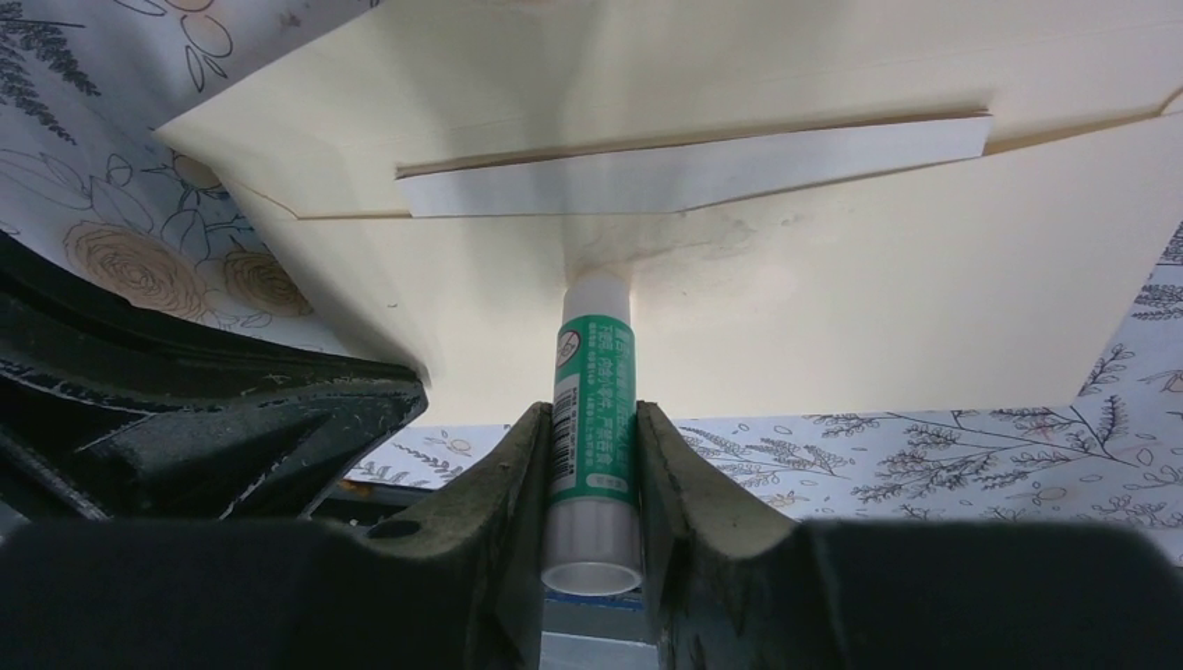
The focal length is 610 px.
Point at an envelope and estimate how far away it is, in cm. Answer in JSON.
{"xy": [918, 289], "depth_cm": 15.5}
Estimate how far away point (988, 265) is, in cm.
14.8
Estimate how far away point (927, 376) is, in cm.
17.9
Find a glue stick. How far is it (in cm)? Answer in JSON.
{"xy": [593, 519], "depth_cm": 11.3}
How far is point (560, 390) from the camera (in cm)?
13.7
